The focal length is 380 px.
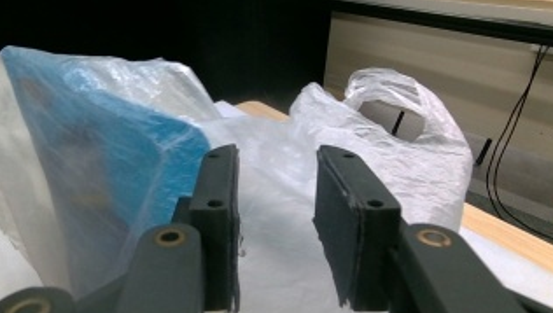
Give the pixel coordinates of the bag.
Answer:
(391, 135)

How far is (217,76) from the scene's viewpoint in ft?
4.91

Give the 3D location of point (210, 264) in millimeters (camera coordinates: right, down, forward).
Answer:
(-13, 22, 75)

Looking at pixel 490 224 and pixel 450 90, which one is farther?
pixel 450 90

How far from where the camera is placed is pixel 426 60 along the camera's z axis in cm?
151.7

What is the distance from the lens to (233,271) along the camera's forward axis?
0.253 feet

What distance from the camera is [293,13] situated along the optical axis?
1.40m

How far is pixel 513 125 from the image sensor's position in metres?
1.39

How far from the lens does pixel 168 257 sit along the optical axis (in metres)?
0.06

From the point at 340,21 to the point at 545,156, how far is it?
93.4 cm

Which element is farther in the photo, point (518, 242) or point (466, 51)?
point (466, 51)

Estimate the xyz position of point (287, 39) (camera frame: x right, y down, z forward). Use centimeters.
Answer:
(4.0, -44.5, 144.7)

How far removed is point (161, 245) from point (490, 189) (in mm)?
1779

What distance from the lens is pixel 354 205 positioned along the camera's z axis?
0.259ft

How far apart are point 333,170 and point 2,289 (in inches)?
17.08

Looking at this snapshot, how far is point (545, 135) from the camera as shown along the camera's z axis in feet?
4.41

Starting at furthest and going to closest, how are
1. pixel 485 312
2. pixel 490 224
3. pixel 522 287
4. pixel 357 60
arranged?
pixel 357 60 → pixel 490 224 → pixel 522 287 → pixel 485 312

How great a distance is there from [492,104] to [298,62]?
0.71 m
